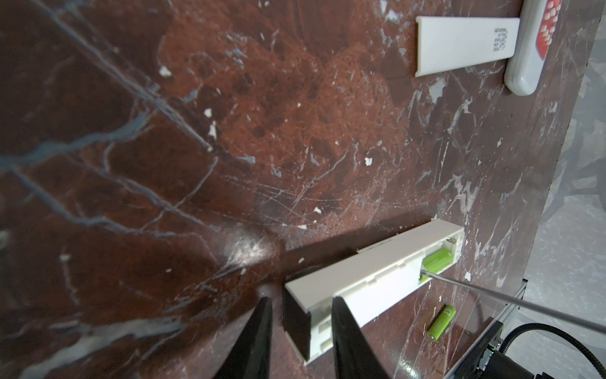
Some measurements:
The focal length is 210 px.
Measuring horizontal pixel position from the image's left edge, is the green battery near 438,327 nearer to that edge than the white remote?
yes
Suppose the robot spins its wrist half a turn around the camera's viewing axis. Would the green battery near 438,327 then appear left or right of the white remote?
right
